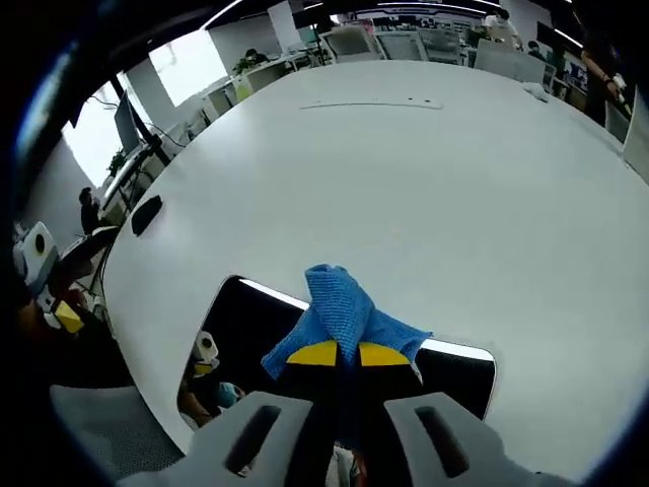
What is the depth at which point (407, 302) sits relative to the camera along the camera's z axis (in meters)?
0.139

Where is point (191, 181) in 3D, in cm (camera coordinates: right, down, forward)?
(-29.7, -13.4, 35.4)

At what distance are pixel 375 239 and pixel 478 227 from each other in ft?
0.307

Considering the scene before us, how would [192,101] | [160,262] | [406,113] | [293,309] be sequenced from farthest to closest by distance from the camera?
[192,101]
[406,113]
[160,262]
[293,309]

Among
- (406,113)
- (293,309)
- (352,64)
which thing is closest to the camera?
(293,309)

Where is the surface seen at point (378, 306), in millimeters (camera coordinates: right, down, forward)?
(30, 42, 142)

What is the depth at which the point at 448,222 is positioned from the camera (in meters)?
0.166

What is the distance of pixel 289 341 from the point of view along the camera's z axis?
114mm

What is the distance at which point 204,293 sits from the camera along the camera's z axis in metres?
0.185

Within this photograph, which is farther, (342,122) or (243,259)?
(342,122)

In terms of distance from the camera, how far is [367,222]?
18.6cm

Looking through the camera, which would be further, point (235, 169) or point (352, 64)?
point (352, 64)

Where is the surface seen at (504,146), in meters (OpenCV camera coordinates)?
(0.243, -0.143, 0.209)

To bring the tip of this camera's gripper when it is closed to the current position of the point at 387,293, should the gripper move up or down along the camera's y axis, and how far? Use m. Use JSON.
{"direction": "up", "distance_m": 0.022}

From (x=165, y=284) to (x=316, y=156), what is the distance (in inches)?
10.37

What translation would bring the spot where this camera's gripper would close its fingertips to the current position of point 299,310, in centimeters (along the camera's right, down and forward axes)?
(-3.7, -0.8, 2.2)

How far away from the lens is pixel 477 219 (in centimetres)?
16.1

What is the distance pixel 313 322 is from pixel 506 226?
182mm

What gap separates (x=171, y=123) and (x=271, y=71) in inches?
86.10

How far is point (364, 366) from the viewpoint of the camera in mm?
78

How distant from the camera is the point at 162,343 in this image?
162 millimetres

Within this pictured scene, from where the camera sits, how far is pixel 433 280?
14.3 centimetres

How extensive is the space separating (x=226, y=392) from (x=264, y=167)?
11.03 inches

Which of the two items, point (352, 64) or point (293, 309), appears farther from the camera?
point (352, 64)

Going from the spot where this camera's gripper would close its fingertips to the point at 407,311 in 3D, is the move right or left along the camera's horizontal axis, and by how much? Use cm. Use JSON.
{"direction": "right", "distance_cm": 3.8}

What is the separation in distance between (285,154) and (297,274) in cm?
20.3

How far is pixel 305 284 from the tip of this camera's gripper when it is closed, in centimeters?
5.7
